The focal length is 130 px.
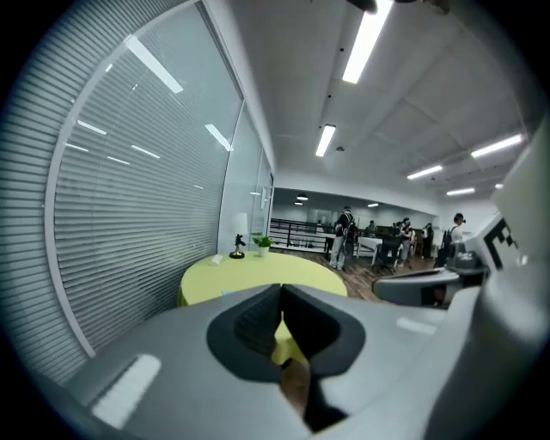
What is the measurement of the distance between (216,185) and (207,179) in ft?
0.46

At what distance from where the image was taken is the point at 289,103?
2.18 metres

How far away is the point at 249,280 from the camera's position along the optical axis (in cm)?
68.7

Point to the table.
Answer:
(250, 271)

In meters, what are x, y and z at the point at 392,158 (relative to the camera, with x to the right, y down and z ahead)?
(3.904, -2.103, 3.327)

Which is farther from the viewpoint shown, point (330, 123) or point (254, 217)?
point (330, 123)

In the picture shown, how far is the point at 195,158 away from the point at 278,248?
3835 millimetres

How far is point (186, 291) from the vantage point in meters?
0.48

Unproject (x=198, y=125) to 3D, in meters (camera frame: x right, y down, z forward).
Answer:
(-0.505, -0.609, 0.644)

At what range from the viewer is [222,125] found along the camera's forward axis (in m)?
0.89

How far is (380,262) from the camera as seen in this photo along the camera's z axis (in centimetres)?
299.1

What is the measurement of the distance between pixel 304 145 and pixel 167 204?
413.3 cm

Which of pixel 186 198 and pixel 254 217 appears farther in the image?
pixel 254 217

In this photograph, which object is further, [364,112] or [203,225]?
[364,112]

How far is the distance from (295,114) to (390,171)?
156.14 inches

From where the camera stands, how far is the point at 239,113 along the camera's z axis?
1105 millimetres

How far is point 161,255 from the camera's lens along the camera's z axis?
0.54 metres

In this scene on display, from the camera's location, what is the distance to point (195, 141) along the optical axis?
0.66 metres
